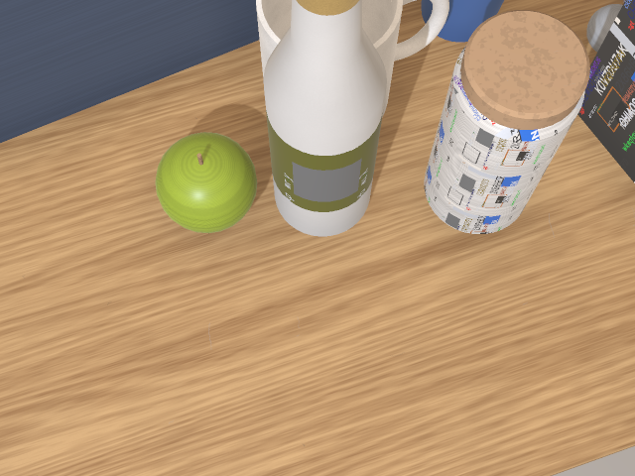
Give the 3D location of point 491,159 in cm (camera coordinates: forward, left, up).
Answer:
(46.5, -8.8, 4.0)

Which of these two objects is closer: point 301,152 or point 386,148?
point 301,152

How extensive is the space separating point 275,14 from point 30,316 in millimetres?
232

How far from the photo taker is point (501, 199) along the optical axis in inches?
20.08

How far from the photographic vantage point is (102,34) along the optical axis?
0.535m

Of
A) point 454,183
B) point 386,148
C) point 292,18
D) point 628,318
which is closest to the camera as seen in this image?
point 292,18

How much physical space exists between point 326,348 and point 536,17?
221 millimetres

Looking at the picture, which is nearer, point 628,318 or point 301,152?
point 301,152

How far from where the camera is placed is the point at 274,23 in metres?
0.559

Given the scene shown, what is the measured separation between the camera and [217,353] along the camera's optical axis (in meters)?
0.540

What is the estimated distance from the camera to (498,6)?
584 mm

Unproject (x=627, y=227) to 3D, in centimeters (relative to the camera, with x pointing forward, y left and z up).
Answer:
(56.9, -19.2, 0.6)

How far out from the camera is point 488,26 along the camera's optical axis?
44.1cm

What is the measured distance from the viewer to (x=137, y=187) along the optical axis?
0.577 metres

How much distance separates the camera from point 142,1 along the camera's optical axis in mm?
525

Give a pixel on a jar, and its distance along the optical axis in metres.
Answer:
[504,118], 0.431 metres

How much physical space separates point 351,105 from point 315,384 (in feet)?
0.598

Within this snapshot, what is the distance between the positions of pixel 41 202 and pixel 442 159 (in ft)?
0.820
